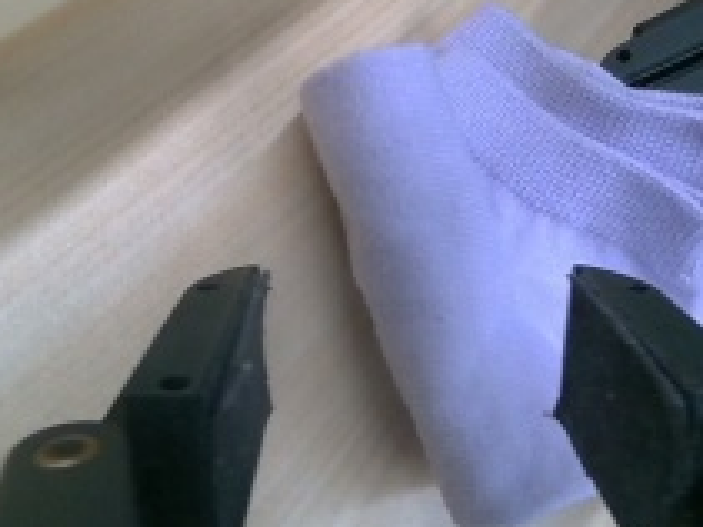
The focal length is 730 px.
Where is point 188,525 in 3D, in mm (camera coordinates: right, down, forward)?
(-17, 27, 73)

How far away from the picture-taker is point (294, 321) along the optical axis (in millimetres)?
137

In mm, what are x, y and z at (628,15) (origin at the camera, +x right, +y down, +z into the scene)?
(79, -71, 207)

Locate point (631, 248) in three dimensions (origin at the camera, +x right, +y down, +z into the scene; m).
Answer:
(0.050, -0.003, 0.129)

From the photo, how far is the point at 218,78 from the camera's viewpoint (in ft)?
0.462

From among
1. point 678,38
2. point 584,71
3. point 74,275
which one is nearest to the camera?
point 74,275

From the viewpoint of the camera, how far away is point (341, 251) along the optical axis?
145 millimetres

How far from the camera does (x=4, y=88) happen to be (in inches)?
4.78

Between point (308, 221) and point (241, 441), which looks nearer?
point (241, 441)

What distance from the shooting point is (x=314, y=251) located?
0.143 m

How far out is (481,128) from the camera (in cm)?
13.3

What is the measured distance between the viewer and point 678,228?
12.5 centimetres

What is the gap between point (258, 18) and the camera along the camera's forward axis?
148 millimetres

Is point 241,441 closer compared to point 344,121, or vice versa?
point 241,441

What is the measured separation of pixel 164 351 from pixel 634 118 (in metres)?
0.096

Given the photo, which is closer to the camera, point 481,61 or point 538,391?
point 538,391

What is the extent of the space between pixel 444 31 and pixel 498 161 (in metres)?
0.056

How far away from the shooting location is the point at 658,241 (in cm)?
12.7

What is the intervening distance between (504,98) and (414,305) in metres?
0.057

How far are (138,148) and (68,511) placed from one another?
0.082m

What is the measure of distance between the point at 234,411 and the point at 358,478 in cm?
6.2

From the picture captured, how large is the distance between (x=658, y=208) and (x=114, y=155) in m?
0.096

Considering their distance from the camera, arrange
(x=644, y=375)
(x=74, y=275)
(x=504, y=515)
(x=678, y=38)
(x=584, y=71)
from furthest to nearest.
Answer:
(x=678, y=38) > (x=584, y=71) > (x=74, y=275) > (x=504, y=515) > (x=644, y=375)
